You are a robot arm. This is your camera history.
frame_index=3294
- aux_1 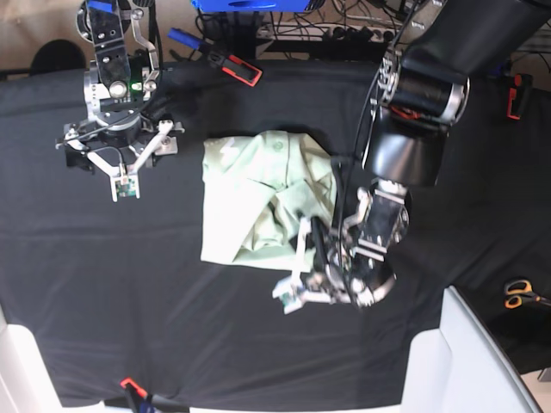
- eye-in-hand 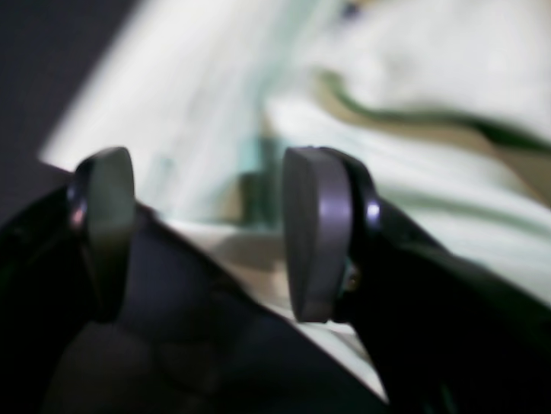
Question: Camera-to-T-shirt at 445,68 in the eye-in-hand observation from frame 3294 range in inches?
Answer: About 5.4in

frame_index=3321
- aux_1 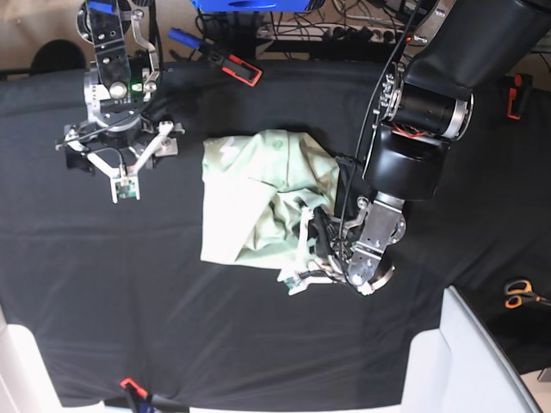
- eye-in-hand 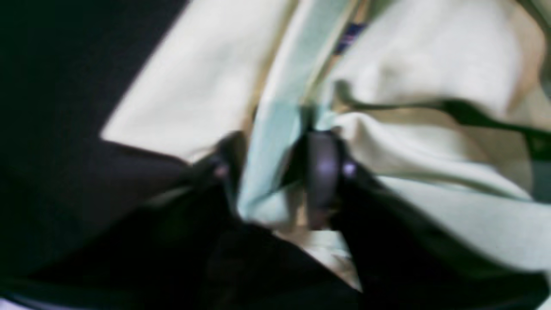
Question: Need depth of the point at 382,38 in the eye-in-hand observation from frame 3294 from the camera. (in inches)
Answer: About 5.4in

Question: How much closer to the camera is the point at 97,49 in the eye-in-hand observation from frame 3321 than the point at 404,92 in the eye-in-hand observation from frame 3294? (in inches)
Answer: 1.6in

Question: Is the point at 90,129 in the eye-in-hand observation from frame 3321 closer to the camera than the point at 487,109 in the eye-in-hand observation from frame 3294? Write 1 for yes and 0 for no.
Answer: 1

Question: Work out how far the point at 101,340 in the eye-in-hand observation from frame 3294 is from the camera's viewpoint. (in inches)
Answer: About 7.7in

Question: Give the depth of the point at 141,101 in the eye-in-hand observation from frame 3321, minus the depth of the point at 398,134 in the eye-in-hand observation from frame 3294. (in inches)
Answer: -1.7in

